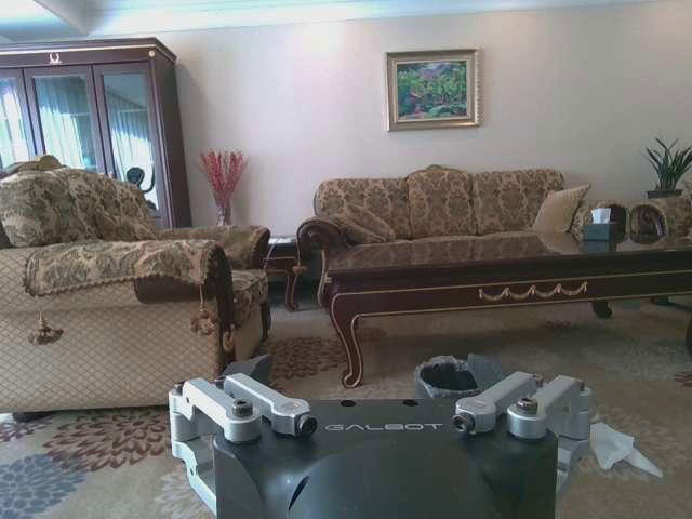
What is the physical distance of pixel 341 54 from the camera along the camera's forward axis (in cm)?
358.1

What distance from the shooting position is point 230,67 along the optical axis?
358.3 centimetres

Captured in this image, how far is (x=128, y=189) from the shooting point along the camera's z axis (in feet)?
7.12

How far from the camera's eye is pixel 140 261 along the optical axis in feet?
4.54

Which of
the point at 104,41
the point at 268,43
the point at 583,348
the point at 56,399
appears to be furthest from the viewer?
the point at 268,43

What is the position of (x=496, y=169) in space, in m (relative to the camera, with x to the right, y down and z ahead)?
(1.306, -0.855, 3.740)

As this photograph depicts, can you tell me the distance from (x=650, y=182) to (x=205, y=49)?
403.9 cm

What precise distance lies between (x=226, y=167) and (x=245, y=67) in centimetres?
85.6

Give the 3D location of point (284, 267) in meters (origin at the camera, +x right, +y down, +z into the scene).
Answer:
(-0.442, 0.009, 2.985)

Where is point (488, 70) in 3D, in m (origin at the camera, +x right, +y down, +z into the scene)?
(1.194, -1.671, 3.619)

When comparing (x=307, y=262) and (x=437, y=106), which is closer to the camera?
(x=307, y=262)

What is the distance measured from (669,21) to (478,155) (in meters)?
1.94

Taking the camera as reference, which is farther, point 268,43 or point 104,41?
point 268,43

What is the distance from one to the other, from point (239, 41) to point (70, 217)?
2.57m

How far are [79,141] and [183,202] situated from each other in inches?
34.82

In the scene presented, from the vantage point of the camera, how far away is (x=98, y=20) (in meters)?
3.52

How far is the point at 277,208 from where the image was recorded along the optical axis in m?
3.76

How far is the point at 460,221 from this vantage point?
3464 mm

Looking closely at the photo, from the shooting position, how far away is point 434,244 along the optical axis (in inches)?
90.91

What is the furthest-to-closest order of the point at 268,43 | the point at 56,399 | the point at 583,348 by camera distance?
the point at 268,43 > the point at 583,348 > the point at 56,399

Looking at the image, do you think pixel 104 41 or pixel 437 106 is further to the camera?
pixel 437 106

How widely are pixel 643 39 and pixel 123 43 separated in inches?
165.93

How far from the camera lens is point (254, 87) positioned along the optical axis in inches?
142.09
